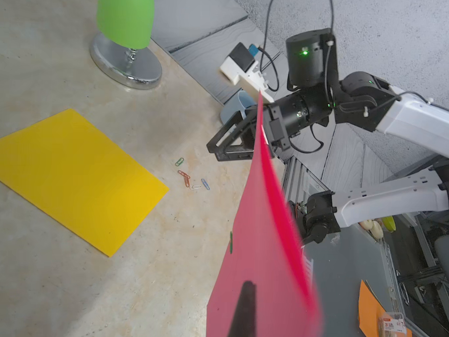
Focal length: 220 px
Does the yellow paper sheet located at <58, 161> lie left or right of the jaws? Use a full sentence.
In this image, the yellow paper sheet located at <58, 161> sits on the gripper's left.
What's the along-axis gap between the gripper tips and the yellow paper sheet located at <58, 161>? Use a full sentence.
The remaining forward travel before the fingers are even with the yellow paper sheet located at <58, 161> is 23.2cm.
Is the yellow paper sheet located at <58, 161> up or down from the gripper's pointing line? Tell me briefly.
The gripper should go down.
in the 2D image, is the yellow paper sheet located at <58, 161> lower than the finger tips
No.
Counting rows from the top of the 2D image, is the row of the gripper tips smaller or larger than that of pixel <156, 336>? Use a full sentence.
The row number is smaller for the gripper tips.
